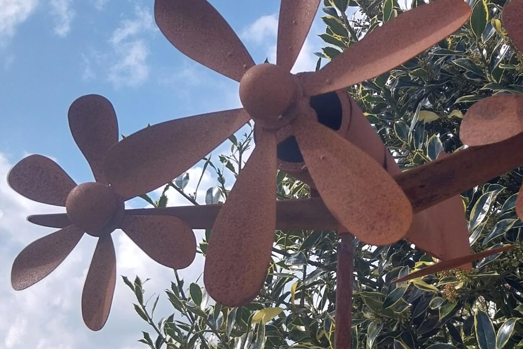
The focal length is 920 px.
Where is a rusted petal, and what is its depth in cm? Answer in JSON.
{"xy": [244, 229], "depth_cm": 105.8}
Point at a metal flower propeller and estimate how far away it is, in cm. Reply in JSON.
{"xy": [278, 118], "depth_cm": 107.1}
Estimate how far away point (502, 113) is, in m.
1.081
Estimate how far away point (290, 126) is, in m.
1.072
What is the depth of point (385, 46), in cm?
107.4
